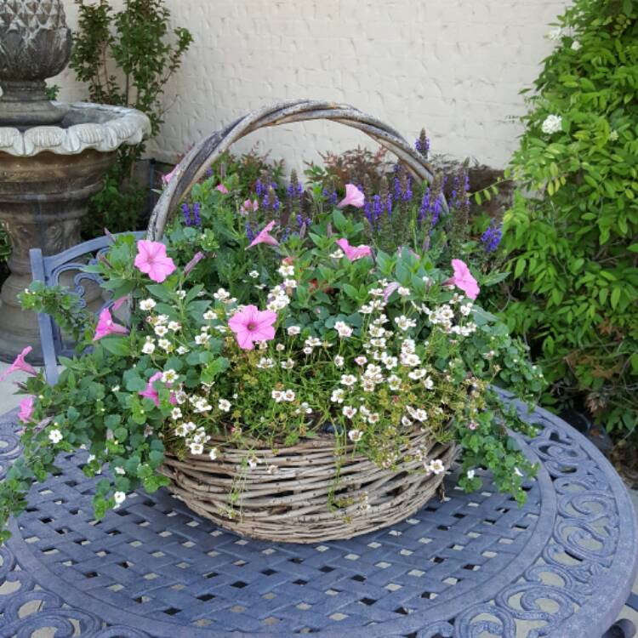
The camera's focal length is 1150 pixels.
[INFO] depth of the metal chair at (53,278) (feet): 6.6
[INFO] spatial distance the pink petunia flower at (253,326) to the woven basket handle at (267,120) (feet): 1.0
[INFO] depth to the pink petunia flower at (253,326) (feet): 4.2
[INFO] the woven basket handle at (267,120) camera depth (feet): 4.8
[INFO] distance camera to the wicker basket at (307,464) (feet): 4.3
